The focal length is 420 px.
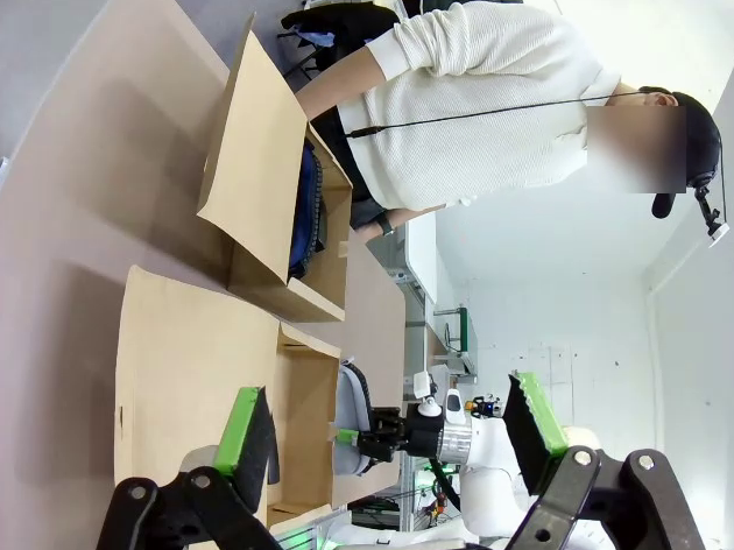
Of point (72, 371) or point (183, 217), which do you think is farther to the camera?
point (183, 217)

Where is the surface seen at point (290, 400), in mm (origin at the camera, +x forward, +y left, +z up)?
(622, 117, -192)

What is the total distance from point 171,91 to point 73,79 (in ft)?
0.584

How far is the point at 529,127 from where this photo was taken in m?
0.813

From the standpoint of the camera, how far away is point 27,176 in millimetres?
278

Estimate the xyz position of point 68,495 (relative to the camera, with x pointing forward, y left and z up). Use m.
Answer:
(0.267, 0.261, -0.192)

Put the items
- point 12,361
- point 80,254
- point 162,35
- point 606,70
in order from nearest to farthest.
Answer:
point 12,361, point 80,254, point 162,35, point 606,70

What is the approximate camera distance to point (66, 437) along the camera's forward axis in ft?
0.940

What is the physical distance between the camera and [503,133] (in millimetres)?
831

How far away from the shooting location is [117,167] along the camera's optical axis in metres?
0.398

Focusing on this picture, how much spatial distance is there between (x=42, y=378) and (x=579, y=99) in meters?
0.992

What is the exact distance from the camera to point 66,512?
0.851ft

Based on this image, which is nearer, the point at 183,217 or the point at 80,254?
the point at 80,254

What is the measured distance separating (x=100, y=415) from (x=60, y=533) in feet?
0.412

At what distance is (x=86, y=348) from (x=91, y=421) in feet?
0.225

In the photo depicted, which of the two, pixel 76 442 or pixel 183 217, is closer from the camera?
pixel 76 442

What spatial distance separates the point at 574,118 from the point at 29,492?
3.412 feet

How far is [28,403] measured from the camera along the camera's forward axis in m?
0.255

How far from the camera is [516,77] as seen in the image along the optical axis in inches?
30.24

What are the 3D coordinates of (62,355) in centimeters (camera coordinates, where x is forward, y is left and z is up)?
(30.2, 27.0, -7.0)

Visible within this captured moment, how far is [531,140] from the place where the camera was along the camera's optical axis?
32.59 inches

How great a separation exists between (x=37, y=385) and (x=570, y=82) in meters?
0.976

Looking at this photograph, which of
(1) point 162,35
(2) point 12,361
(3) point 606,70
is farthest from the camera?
(3) point 606,70
